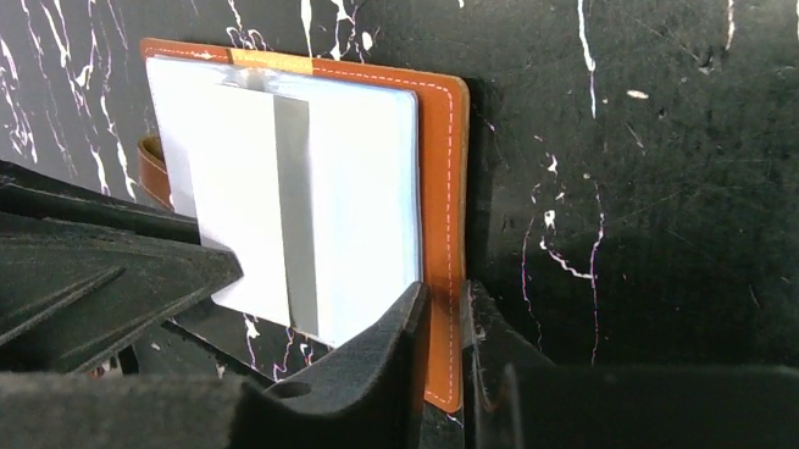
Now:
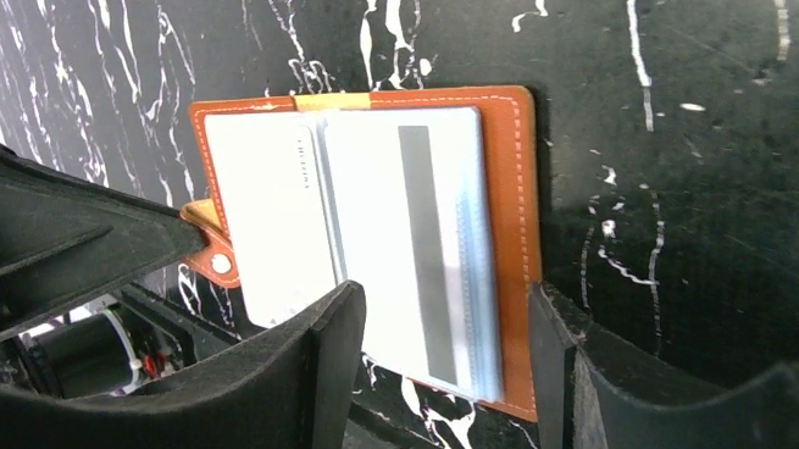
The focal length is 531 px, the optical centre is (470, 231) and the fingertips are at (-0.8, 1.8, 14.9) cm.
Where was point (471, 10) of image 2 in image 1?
out of view
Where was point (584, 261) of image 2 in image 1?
[524, 252]
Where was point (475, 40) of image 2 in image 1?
[418, 14]
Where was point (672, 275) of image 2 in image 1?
[612, 269]
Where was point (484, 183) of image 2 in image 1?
[418, 171]
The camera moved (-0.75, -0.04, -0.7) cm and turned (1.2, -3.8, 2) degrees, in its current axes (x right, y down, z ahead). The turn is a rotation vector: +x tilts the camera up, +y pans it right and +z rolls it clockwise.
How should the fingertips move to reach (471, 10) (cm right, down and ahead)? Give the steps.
Match in image 1: out of view, so can't triangulate
Depth by eye ≈ 14.4 cm
Right of the camera = (x - centre x) × depth / focal length = (471 - 470) × 14.4 / 531 = 0.0 cm
Down from the camera = (y - centre y) × depth / focal length = (10 - 231) × 14.4 / 531 = -6.0 cm
From the fingertips = (right, down, depth) - fingertips = (0.0, -6.0, 14.4) - (-0.8, 1.8, 14.9) = (0.8, -7.8, -0.5) cm
Between the fingers? no
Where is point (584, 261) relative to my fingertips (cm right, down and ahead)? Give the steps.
Match in image 1: (524, 252)
Lens distortion: small
Without the rotation = (524, 252) rotated by (-1.2, 3.8, -2) degrees = (561, 261)
Shift in x = 561 - 584 = -23 px
Pixels from centre = 561 - 470 = 91 px
Depth = (focal length × move right - pixels from centre × move ahead) / shift = (531 × (-0.75) - 91 × (-0.7)) / (-23) = (-398.25 - (-63.7)) / (-23) = -334.55 / (-23) = 14.5 cm
Right of the camera = (x - centre x) × depth / focal length = (584 - 470) × 14.5 / 531 = 3.1 cm
Down from the camera = (y - centre y) × depth / focal length = (261 - 231) × 14.5 / 531 = 0.8 cm
From the fingertips = (right, down, depth) - fingertips = (3.1, 0.8, 14.5) - (-0.8, 1.8, 14.9) = (3.9, -1.0, -0.4) cm
Between the fingers? maybe
